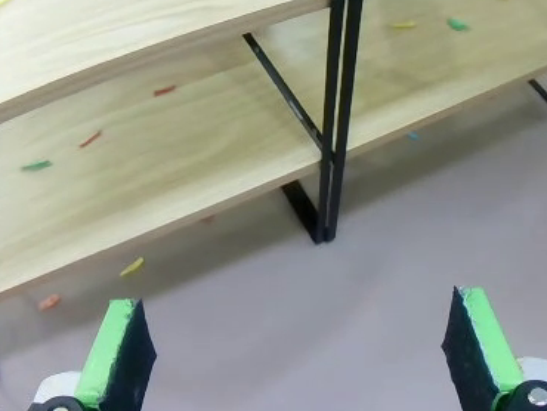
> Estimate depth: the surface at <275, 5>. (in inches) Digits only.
11.9
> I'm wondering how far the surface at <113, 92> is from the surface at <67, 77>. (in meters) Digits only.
0.242
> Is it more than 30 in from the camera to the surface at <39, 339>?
No
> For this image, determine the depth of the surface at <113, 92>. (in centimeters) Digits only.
51.2
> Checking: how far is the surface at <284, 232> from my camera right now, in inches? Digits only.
23.9
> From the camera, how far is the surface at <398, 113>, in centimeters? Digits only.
48.7
